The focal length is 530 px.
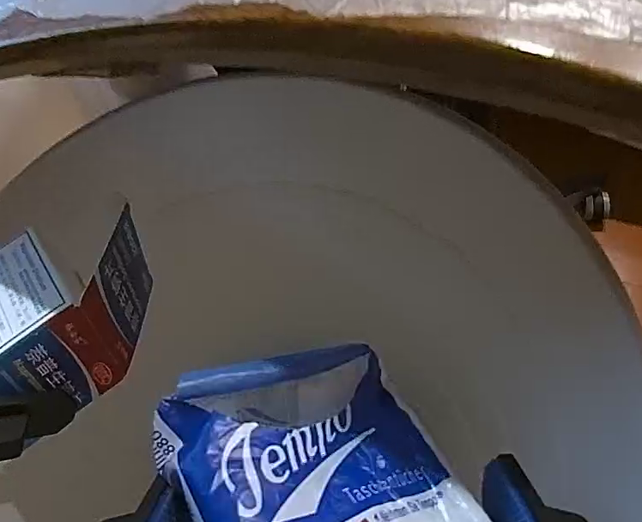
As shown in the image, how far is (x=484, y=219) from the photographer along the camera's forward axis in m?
0.145

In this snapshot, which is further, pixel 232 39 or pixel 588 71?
pixel 232 39

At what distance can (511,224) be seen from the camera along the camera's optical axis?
140 mm

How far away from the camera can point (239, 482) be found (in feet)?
0.289

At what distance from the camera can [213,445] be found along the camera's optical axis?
0.309ft

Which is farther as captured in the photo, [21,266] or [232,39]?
[21,266]

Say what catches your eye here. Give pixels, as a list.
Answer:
- bin [455, 241]

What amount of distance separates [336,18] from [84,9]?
0.067 meters

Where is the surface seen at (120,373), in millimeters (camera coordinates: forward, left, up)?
(157, 64, -34)

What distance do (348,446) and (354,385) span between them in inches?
0.62

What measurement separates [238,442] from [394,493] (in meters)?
0.031

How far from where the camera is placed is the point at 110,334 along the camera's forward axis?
0.498 feet

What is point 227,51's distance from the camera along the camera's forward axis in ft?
0.295

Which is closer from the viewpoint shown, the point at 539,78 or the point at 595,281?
the point at 539,78

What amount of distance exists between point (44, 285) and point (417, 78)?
11.8 centimetres

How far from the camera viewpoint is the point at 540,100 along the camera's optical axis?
0.070 metres

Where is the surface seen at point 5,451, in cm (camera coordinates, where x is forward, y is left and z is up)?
(12.1, 8.8, -4.9)

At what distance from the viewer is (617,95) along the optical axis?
0.064 meters
